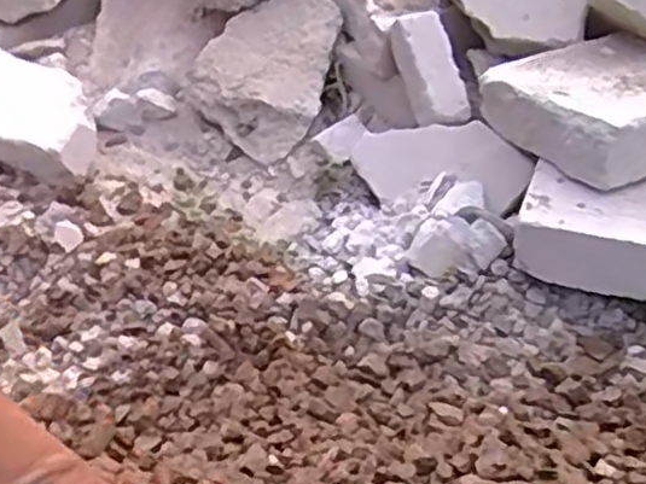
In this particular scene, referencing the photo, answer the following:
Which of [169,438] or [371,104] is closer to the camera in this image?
[169,438]

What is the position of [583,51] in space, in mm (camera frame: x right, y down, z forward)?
(309, -227, 953)

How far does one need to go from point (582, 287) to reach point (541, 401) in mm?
134

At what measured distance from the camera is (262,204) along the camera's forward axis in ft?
3.381

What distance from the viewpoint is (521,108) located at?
894 mm

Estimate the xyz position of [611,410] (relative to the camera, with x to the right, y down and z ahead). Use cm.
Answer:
(27.2, 15.9, 74.2)

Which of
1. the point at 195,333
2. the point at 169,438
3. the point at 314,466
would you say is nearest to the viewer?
the point at 314,466

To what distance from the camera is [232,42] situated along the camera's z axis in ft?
3.567

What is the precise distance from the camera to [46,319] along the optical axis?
3.045 ft

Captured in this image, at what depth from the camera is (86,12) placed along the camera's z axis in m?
1.375

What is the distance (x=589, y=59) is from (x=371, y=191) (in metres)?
0.299

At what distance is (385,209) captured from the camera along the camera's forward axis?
3.204 ft

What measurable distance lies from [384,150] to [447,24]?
7.21 inches

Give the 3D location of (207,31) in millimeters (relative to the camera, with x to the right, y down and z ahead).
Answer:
(-157, -288, 1164)

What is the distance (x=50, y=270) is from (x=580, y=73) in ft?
2.098

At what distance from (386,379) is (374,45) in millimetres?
448

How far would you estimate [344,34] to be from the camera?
3.581 feet

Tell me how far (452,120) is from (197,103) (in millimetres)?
339

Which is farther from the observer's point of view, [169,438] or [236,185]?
[236,185]

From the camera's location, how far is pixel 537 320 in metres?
0.845

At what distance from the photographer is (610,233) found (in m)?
0.799

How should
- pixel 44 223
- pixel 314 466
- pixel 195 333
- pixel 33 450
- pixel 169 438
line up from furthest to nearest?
pixel 44 223
pixel 195 333
pixel 169 438
pixel 314 466
pixel 33 450

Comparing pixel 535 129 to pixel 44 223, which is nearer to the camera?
pixel 535 129
